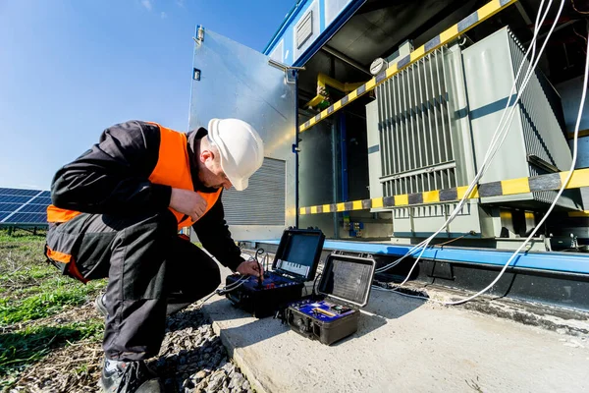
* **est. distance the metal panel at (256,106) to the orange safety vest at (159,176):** 195.0 cm
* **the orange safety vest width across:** 57.2 cm
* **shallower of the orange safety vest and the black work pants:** the black work pants
